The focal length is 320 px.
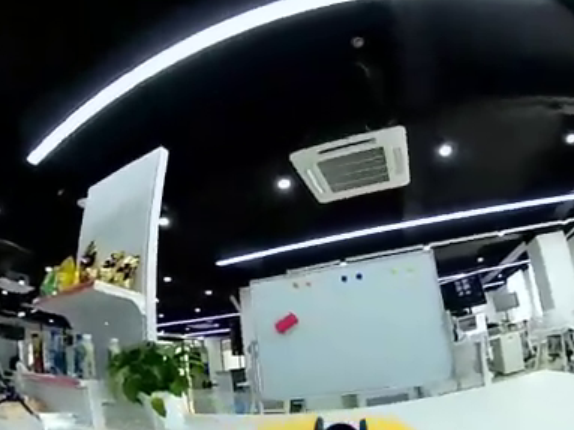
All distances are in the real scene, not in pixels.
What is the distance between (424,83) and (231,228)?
9.590 ft

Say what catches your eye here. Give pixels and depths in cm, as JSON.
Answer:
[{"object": "potted plant", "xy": [158, 369], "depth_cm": 84.0}, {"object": "whiteboard", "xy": [354, 319], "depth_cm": 130.1}]

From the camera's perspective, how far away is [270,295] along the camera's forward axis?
1.49 m

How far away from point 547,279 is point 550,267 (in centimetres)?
26.0

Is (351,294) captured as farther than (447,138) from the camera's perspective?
No

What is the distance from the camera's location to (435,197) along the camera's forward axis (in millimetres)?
3732

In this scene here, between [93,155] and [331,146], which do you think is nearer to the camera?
[331,146]

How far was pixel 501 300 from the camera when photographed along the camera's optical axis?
16.987 feet

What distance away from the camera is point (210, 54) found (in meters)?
2.10

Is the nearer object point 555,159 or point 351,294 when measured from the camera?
point 351,294

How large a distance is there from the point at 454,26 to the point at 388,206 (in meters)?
2.49

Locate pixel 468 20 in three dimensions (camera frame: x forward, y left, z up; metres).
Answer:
(1.758, -1.232, 1.551)

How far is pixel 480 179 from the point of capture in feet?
11.01

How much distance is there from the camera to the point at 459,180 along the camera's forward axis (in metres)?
3.41

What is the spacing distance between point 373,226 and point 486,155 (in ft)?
6.07

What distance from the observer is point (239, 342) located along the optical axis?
5352mm

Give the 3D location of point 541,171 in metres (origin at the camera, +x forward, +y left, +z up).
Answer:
(3.157, -3.281, 0.738)

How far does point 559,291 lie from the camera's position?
13.879ft
